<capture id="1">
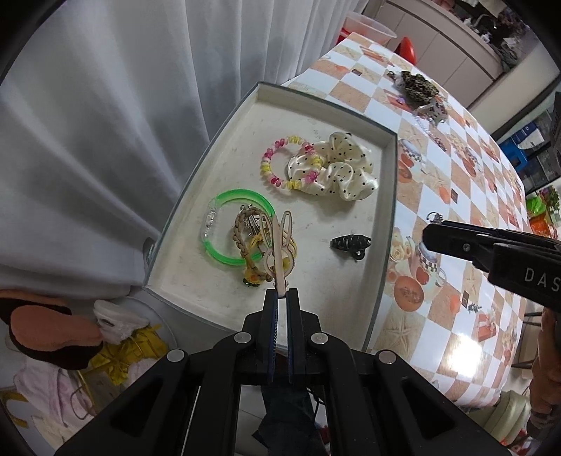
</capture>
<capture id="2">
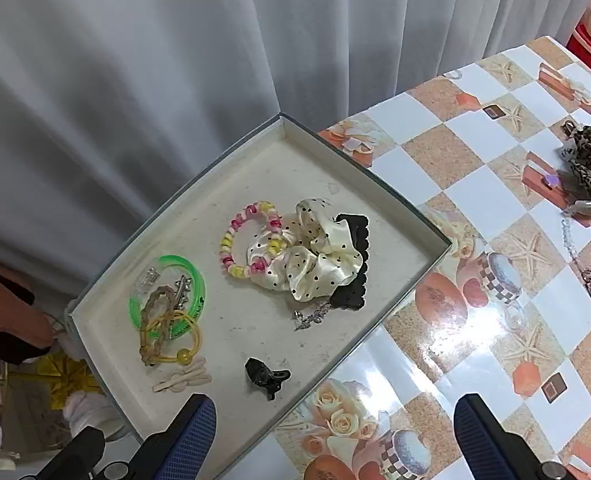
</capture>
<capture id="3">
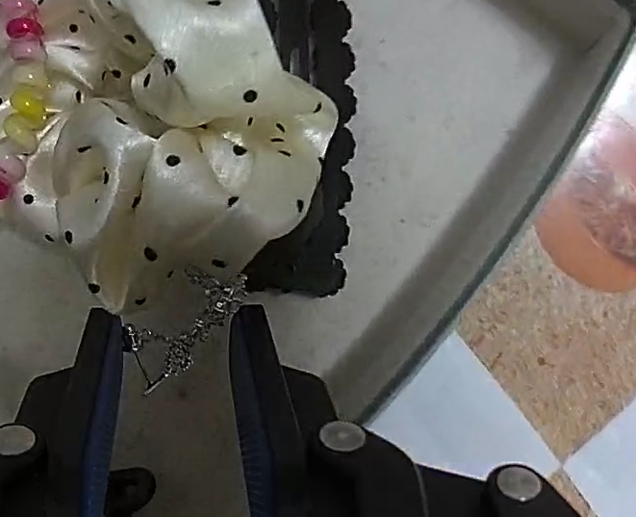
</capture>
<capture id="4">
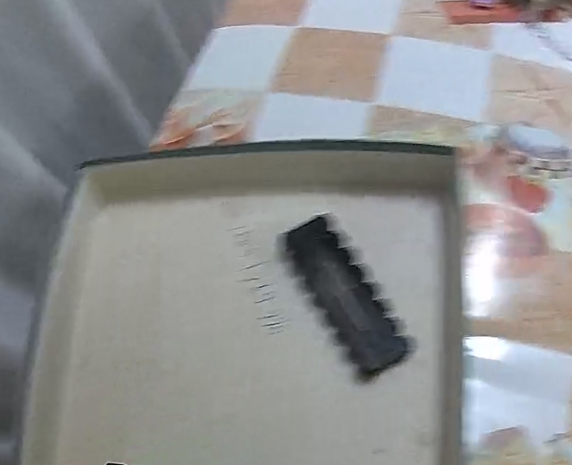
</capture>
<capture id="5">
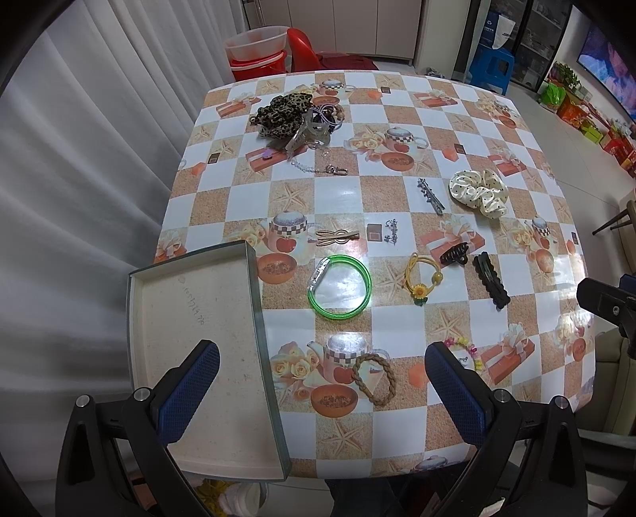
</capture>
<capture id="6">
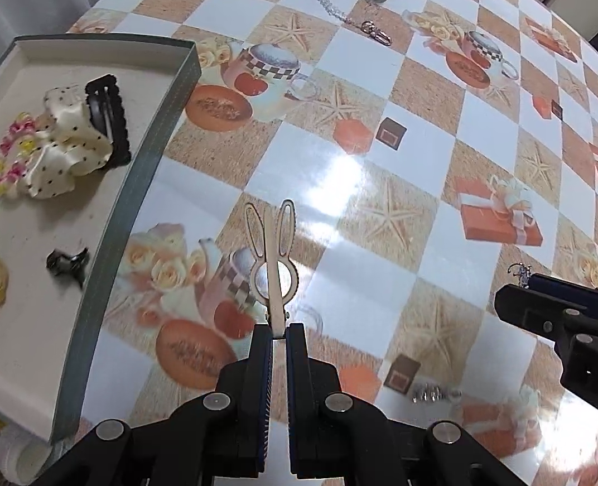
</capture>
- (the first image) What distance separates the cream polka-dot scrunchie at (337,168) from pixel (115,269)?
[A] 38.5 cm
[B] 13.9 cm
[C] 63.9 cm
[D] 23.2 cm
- C
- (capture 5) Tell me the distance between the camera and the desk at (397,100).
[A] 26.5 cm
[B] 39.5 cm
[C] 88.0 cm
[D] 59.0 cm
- B
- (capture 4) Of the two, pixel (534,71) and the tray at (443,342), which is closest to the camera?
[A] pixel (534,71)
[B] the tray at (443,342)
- B
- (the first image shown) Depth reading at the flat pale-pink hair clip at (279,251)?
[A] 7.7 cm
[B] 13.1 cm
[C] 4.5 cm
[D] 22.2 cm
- B
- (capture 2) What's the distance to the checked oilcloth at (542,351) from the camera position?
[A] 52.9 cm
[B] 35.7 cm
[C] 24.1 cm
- C
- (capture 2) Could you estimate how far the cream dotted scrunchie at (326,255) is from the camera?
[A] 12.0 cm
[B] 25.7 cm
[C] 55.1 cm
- B
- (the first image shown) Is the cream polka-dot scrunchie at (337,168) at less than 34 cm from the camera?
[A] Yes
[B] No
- A
